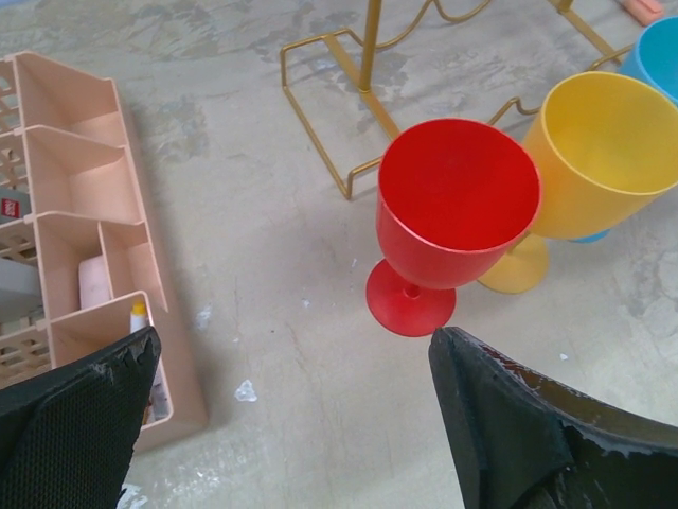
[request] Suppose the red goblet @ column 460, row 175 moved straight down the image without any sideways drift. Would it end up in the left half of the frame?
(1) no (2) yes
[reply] 1
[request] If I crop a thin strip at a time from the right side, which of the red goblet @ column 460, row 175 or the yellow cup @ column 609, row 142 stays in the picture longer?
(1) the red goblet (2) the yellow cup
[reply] 1
